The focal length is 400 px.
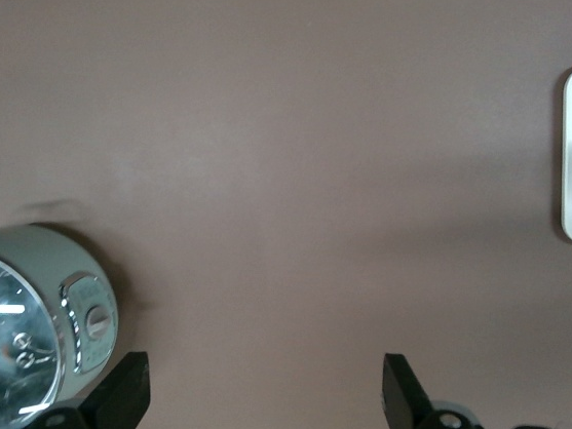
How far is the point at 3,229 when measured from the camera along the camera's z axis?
50.7 centimetres

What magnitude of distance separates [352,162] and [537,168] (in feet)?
0.755

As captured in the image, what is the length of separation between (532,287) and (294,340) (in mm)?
323

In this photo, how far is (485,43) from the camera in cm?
48.1

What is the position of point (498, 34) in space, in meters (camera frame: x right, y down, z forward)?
(0.256, -0.217, 0.479)

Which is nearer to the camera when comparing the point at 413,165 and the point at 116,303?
the point at 413,165

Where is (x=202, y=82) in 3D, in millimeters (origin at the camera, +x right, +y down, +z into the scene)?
(-108, -171, 520)

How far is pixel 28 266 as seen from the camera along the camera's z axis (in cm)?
44.4

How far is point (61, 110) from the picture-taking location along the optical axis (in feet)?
1.782

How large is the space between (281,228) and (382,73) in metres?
0.234

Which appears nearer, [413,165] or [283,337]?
[413,165]

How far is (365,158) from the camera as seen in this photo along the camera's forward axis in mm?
511

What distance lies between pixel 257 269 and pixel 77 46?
380mm

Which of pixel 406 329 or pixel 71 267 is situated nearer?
pixel 71 267

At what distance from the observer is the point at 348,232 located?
52.5cm

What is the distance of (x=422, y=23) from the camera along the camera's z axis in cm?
48.6

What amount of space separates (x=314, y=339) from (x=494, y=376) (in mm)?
249

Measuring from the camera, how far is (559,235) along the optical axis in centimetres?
49.9

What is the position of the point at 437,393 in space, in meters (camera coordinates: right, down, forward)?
(0.211, 0.249, 0.539)

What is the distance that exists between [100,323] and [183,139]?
25.5cm

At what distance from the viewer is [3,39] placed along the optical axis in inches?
21.25
